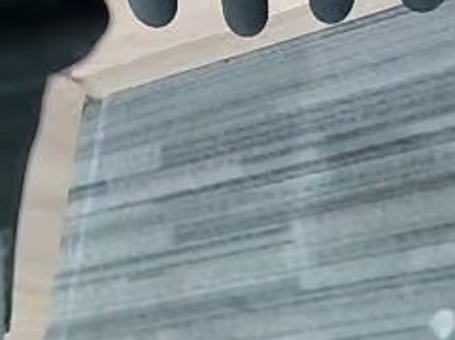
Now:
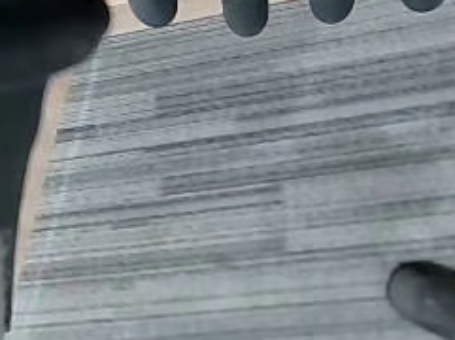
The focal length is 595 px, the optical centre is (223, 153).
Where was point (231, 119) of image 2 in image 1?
[236, 163]
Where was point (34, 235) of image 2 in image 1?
[56, 290]
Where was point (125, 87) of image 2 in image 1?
[131, 142]
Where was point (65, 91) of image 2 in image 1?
[73, 149]
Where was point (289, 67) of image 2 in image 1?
[288, 107]
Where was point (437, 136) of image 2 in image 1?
[441, 163]
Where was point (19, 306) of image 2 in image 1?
out of view
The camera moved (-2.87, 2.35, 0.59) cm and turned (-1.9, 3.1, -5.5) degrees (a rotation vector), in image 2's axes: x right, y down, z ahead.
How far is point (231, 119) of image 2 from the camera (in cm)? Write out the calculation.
In image 1: (236, 163)
Lens distortion: small
With the camera's turn undone = (236, 163) rotated by (1.9, -3.1, 5.5) degrees = (204, 143)
Shift in x = 204 - 231 = -27 px
Pixels from centre = 204 - 223 = -19 px
Depth = (focal length * move right - pixels from centre * move ahead) / shift = (595 * (-2.87) - (-19) * 0.59) / (-27) = (-1707.65 - (-11.21)) / (-27) = -1696.44 / (-27) = 62.8 cm
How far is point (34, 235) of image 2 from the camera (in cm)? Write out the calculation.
In image 1: (56, 290)
Lens distortion: small
With the camera's turn undone = (56, 290) rotated by (1.9, -3.1, 5.5) degrees = (10, 253)
Shift in x = 10 - 34 = -24 px
Pixels from centre = 10 - 223 = -213 px
Depth = (focal length * move right - pixels from centre * move ahead) / shift = (595 * (-2.87) - (-213) * 0.59) / (-24) = (-1707.65 - (-125.67)) / (-24) = -1581.98 / (-24) = 65.9 cm
